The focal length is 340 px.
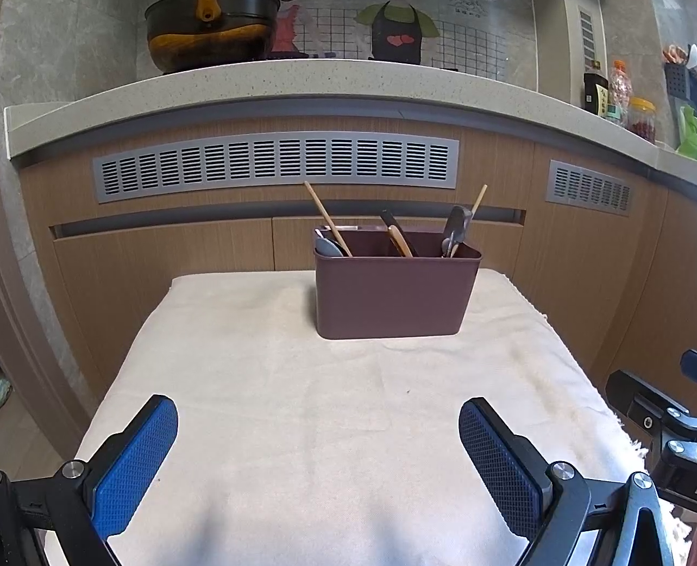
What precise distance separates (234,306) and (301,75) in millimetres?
326

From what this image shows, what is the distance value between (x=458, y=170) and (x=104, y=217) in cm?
58.7

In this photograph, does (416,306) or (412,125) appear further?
(412,125)

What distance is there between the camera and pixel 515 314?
426 millimetres

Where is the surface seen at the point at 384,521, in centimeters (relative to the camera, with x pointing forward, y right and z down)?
(18.7, 2.9, 16.3)

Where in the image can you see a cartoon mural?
(390,13)

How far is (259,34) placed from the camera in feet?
1.728

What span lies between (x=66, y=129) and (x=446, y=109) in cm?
59.7

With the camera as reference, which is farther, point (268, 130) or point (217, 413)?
point (268, 130)

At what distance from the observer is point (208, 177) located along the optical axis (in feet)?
1.474

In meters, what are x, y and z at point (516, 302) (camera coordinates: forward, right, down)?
(0.452, 0.250, 0.027)

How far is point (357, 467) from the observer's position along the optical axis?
229 millimetres

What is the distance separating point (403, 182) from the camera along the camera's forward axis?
1.602 ft

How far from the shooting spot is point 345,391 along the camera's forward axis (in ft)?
1.001

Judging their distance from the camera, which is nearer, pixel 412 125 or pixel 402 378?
pixel 402 378

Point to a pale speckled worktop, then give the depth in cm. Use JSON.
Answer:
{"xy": [260, 89], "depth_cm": 38.3}

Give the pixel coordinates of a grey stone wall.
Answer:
[61,40]

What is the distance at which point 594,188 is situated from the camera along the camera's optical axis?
0.521 m

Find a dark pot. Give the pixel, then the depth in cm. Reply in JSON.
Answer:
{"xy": [213, 30], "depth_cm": 46.2}

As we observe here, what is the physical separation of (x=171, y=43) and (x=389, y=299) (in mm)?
630

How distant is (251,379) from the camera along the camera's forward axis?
31.1 cm
